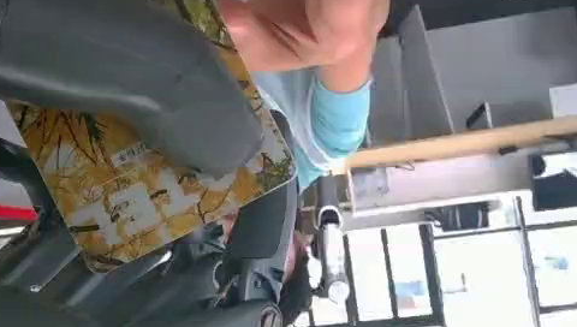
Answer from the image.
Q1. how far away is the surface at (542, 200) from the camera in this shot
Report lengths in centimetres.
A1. 261.0 centimetres.

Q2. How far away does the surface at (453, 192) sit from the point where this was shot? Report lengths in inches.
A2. 110.3 inches.

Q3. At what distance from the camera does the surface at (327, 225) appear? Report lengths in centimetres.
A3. 212.0 centimetres.

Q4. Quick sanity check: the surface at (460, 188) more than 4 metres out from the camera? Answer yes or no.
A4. No.

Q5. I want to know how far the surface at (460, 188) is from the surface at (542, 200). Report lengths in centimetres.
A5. 38.1 centimetres.

